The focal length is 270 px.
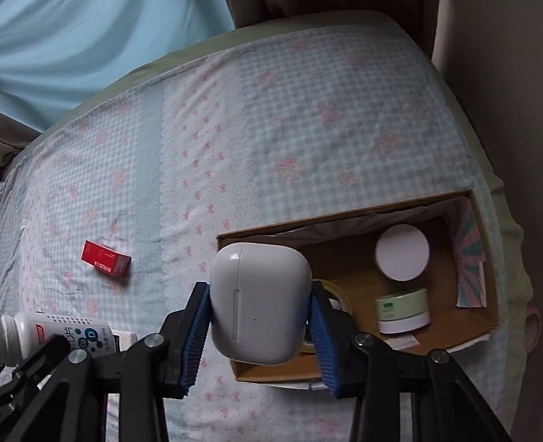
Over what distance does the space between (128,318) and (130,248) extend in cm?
13.2

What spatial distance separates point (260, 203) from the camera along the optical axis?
1.342 ft

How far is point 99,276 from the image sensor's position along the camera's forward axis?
445 mm

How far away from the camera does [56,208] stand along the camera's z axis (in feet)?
1.72

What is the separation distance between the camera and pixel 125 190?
47.9cm

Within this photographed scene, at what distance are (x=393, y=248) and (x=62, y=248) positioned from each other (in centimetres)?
68.1

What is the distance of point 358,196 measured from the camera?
1.237ft

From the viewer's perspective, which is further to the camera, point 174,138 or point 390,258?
point 174,138

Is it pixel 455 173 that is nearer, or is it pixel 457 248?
pixel 457 248

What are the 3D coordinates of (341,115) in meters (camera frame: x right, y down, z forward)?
(0.121, -0.179, 0.414)

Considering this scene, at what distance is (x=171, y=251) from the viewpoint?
1.397 feet

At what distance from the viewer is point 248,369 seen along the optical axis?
28.2 centimetres

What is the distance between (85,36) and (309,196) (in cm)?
93.2

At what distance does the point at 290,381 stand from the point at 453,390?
23.9 centimetres

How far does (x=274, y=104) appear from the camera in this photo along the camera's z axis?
449 millimetres

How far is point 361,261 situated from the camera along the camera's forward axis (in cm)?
35.1

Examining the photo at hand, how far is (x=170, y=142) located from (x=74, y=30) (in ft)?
2.23

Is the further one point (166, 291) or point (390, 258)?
point (166, 291)

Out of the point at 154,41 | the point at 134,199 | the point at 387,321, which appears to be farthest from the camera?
the point at 154,41

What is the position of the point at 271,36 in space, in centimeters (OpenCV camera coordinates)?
(0.5, -41.1, 48.6)

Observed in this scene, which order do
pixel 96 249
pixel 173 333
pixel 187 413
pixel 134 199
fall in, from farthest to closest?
pixel 134 199 > pixel 96 249 > pixel 187 413 > pixel 173 333

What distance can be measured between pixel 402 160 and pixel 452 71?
18.97 inches

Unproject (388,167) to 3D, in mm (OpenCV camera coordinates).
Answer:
(183, -82, 375)
